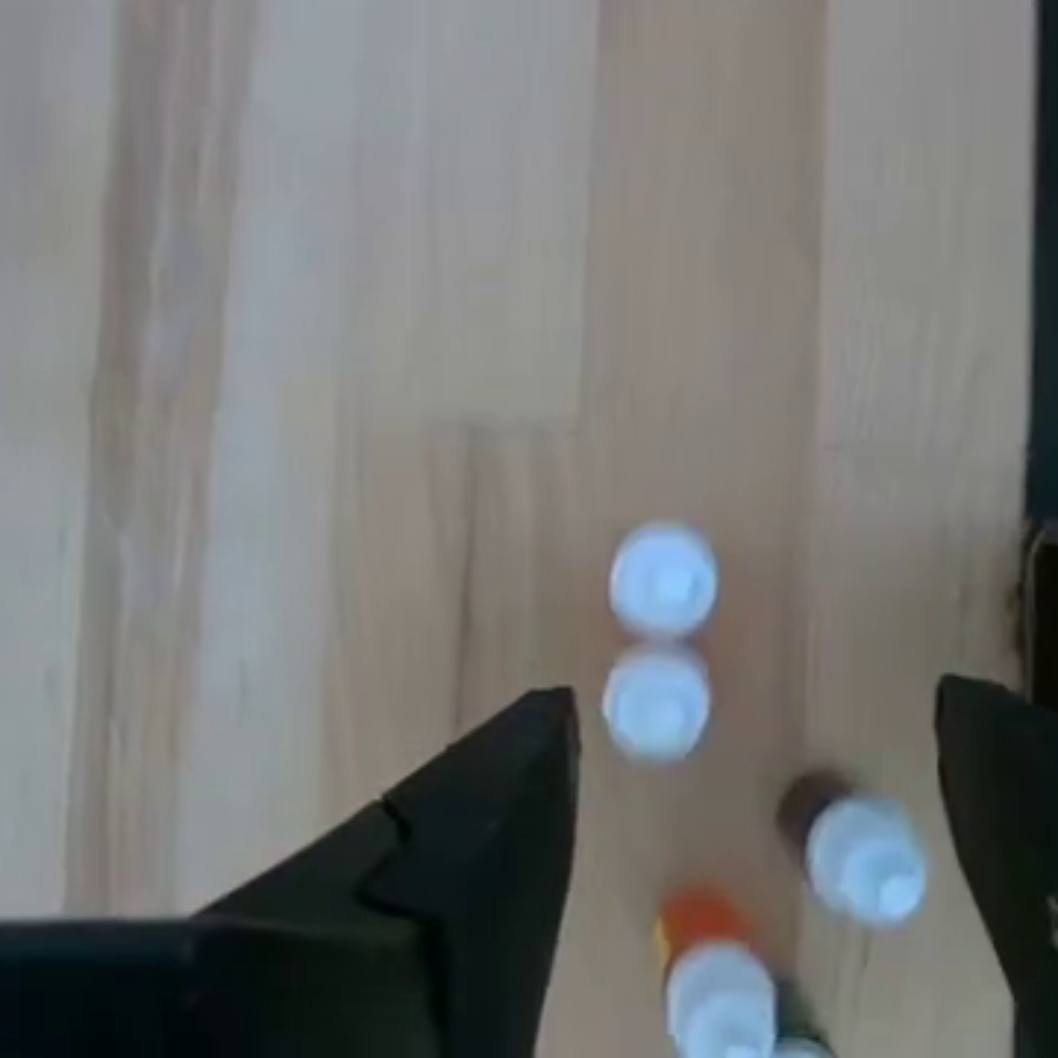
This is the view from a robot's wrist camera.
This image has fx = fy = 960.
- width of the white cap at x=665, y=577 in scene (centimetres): 1.7
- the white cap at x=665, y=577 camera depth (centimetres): 14.9
